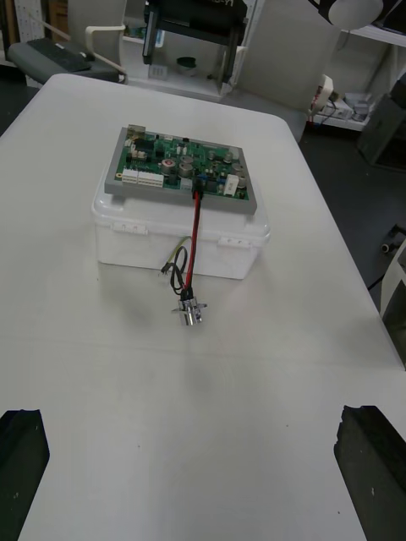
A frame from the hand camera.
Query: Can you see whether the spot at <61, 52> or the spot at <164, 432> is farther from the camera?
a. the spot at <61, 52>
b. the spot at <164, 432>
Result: a. the spot at <61, 52>
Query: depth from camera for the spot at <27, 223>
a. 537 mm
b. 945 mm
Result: a. 537 mm
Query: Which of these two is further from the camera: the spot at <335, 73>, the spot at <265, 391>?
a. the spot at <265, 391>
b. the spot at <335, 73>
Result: b. the spot at <335, 73>
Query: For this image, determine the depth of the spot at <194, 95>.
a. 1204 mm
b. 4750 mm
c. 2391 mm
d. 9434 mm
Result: c. 2391 mm
